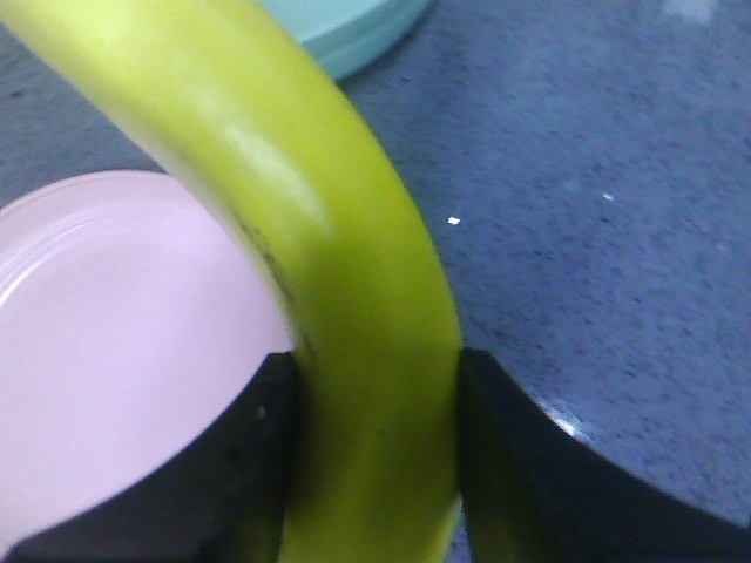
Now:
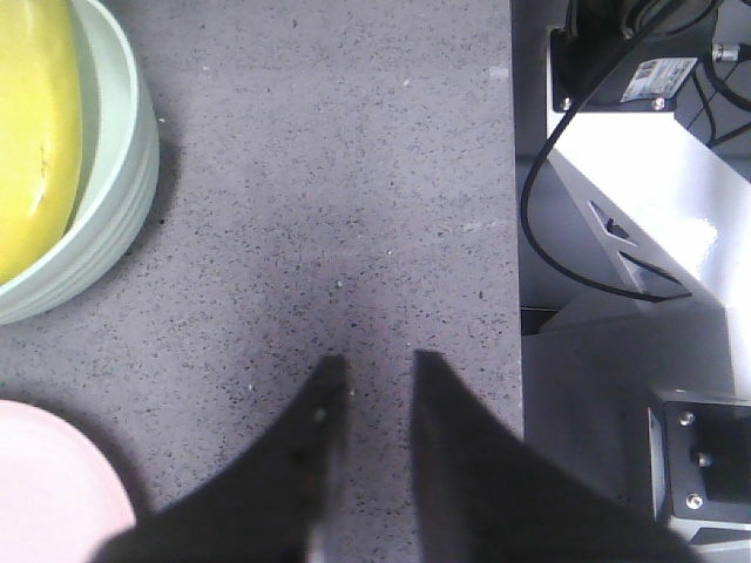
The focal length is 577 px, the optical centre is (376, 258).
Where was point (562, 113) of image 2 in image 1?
out of view
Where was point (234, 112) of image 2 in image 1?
out of view
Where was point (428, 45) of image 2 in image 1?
out of view
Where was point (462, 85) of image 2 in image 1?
out of view
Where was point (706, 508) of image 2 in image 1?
out of view
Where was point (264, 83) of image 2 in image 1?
out of view
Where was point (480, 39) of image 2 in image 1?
out of view
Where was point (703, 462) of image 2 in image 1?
out of view
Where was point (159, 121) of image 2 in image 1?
out of view
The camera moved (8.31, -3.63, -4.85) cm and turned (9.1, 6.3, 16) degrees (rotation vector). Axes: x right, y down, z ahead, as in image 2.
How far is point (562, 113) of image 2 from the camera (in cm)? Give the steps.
Same point in image 1: out of view, so can't triangulate
Estimated depth ≈ 46.6 cm
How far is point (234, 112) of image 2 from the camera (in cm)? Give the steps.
Same point in image 1: out of view, so can't triangulate
Estimated depth ≈ 38.2 cm
